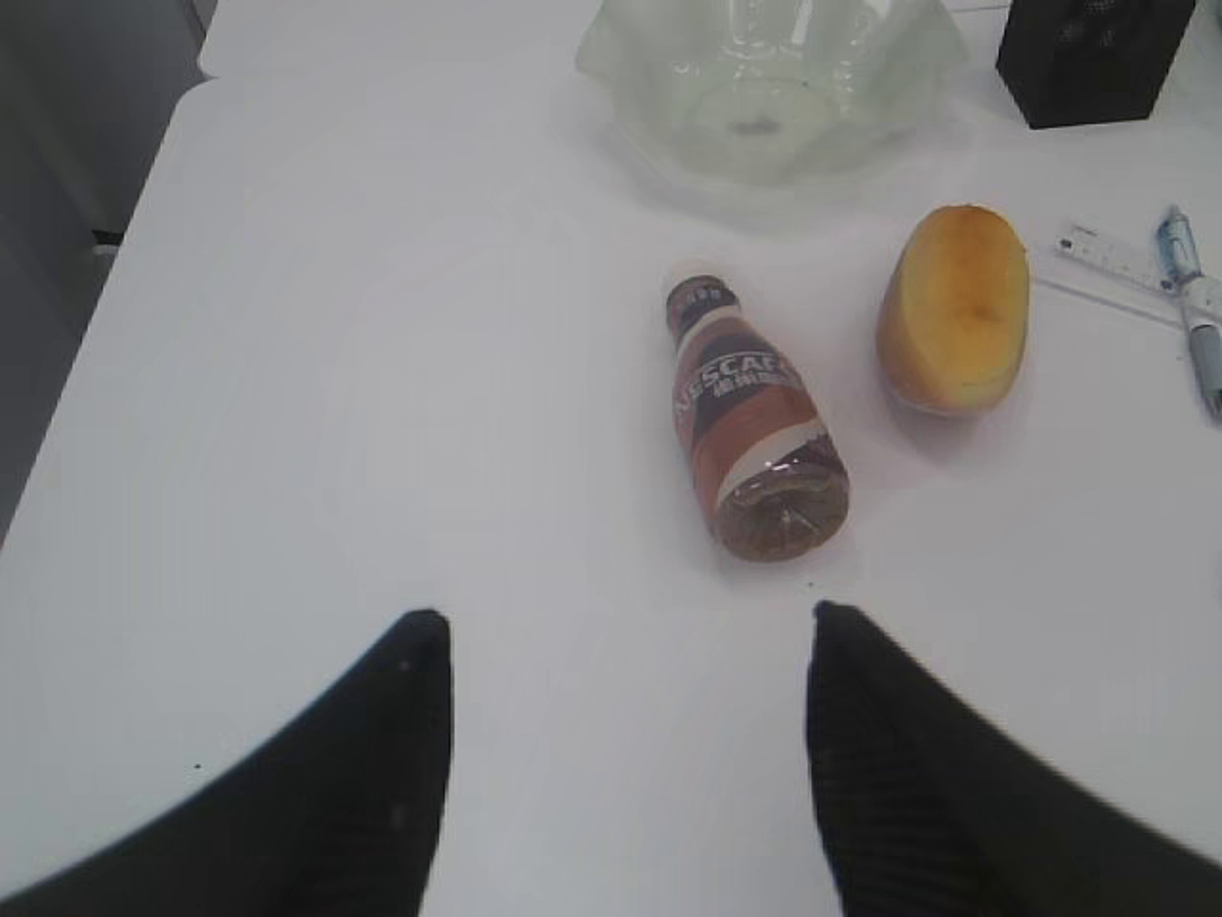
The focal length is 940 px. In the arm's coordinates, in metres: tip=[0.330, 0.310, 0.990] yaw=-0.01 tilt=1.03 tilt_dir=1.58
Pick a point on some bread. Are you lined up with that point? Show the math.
Bread: pixel (953, 308)
Going straight down, the gripper lands: below the image
Gap right in the image: about 0.134 m
Gap up in the image: about 0.233 m
Image right, in the arm's axes = (cos(yaw), sin(yaw)) = (cos(-0.01), sin(-0.01)) = (1.000, -0.010)
Image up, in the arm's axes = (-sin(yaw), cos(yaw)) = (0.010, 1.000)
Move = gap right * image right + gap up * image up = 0.134 * (1.000, -0.010) + 0.233 * (0.010, 1.000) = (0.136, 0.232) m
Goal = tip + move = (0.330, 0.310) + (0.136, 0.232) = (0.466, 0.542) m
Length of the move = sqrt(0.136^2 + 0.232^2) = 0.269 m
Lined up (within 0.02 m)? 0.269 >= 0.02, so no
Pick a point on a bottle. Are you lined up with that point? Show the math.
Bottle: pixel (749, 419)
Going straight down, the gripper lands: below the image
Gap right in the image: about 0.044 m
Gap up in the image: about 0.179 m
Image right, in the arm's axes = (cos(yaw), sin(yaw)) = (cos(-0.01), sin(-0.01)) = (1.000, -0.010)
Image up, in the arm's axes = (-sin(yaw), cos(yaw)) = (0.010, 1.000)
Move = gap right * image right + gap up * image up = 0.044 * (1.000, -0.010) + 0.179 * (0.010, 1.000) = (0.046, 0.179) m
Goal = tip + move = (0.330, 0.310) + (0.046, 0.179) = (0.376, 0.489) m
Length of the move = sqrt(0.046^2 + 0.179^2) = 0.185 m
Lined up (within 0.02 m)? 0.185 >= 0.02, so no
